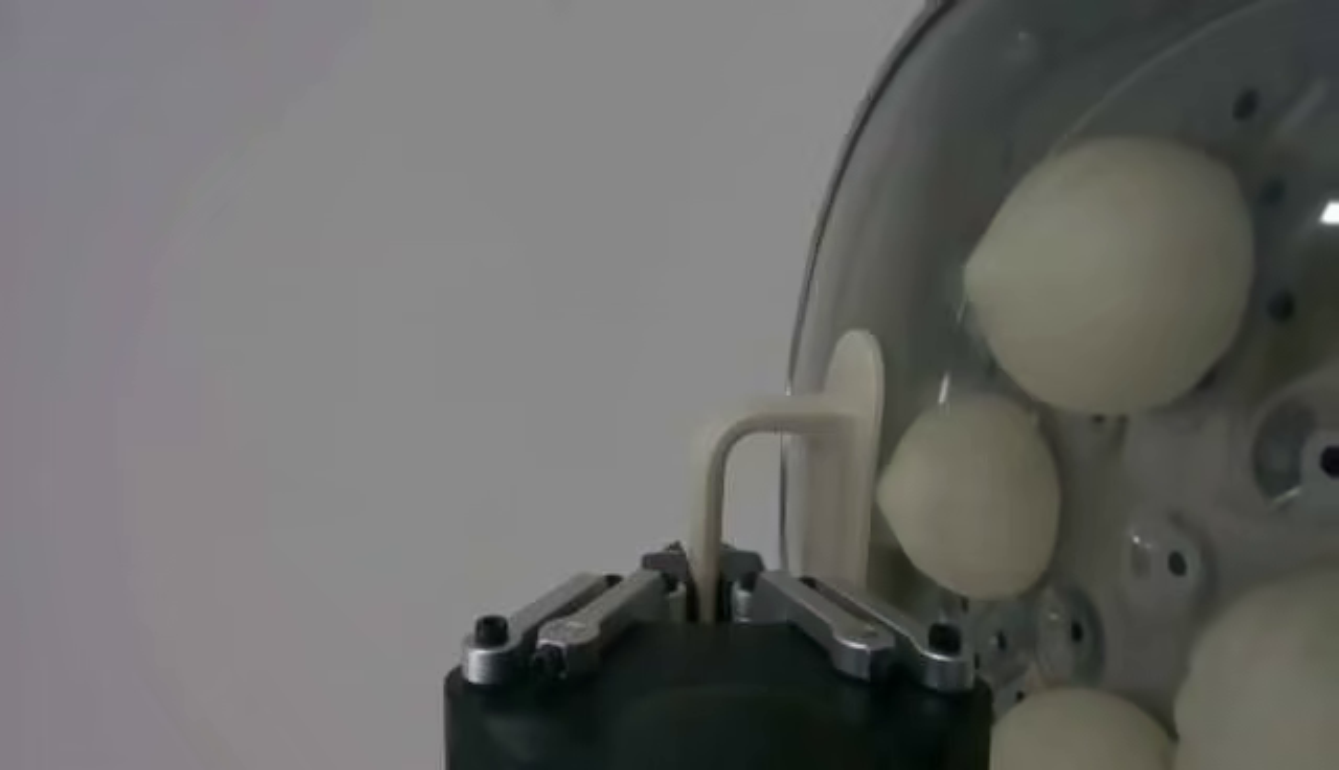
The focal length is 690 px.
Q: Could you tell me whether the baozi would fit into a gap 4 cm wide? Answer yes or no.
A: No.
